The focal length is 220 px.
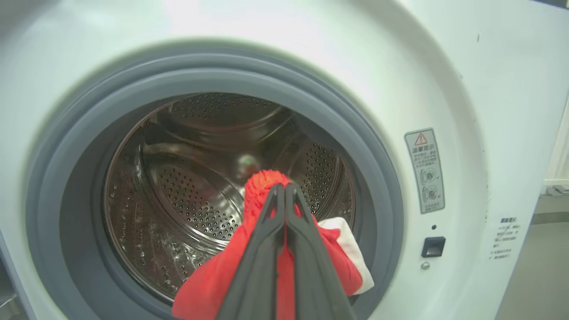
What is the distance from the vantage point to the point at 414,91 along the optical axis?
15.9 centimetres

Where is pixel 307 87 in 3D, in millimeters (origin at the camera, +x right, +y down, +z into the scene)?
(16, -47, 150)

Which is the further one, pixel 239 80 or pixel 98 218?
pixel 98 218

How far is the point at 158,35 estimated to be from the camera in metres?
0.135

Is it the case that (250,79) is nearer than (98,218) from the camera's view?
Yes

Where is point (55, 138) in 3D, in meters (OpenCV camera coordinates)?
(-0.162, -0.012, 0.145)

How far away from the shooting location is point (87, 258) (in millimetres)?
207

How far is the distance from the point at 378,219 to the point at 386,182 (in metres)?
0.033

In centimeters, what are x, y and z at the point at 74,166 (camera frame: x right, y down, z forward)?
(-16.1, 0.9, 15.9)

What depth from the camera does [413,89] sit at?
0.159m

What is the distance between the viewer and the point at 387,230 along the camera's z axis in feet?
0.602

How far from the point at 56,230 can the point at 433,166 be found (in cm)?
31.4

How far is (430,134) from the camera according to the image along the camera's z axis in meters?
0.168

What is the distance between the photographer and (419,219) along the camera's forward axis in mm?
185

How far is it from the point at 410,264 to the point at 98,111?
28.2cm

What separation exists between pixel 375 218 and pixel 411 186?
40 millimetres

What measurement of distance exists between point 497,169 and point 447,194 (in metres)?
0.041

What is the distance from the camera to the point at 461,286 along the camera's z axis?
0.655 ft

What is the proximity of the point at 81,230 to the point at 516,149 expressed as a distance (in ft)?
1.282

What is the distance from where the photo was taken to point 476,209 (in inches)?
7.09
